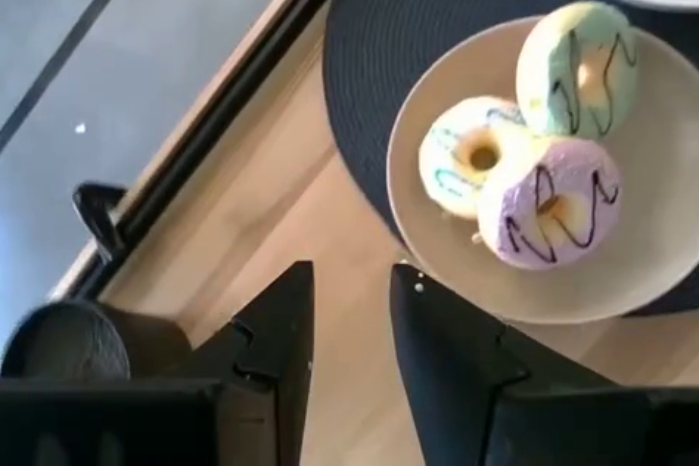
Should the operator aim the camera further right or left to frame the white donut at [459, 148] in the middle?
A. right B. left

A

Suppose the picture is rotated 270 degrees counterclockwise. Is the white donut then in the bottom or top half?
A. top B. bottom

B

